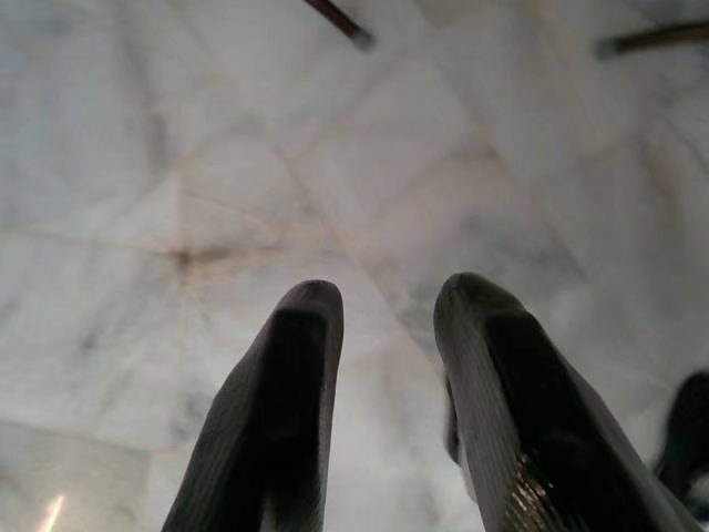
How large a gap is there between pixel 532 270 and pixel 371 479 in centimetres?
38.8

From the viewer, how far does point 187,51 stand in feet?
2.58

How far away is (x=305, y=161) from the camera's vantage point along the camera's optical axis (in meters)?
0.73

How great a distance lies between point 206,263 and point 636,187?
718 millimetres

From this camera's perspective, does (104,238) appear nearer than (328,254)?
No

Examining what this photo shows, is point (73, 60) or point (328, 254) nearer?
point (328, 254)

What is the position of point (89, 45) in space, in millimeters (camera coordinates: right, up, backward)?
(-483, 392, -809)

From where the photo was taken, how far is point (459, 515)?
2.119 ft

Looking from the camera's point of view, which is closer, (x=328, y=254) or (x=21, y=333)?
(x=328, y=254)

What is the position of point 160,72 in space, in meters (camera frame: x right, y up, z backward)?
(-0.347, 0.336, -0.789)

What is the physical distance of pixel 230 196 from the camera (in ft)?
2.44

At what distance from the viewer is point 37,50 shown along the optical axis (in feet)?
2.70

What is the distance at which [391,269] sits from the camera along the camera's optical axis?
2.199 feet

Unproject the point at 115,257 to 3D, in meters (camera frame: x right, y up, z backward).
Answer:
(-0.416, 0.012, -0.775)

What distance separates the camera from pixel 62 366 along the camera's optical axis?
2.561 feet

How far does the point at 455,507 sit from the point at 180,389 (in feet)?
1.50

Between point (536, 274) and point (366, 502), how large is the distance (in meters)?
0.42

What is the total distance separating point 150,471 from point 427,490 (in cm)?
44.8

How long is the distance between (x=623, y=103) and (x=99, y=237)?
3.057 feet

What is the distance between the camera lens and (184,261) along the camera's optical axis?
0.74m

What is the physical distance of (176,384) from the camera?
0.73 meters
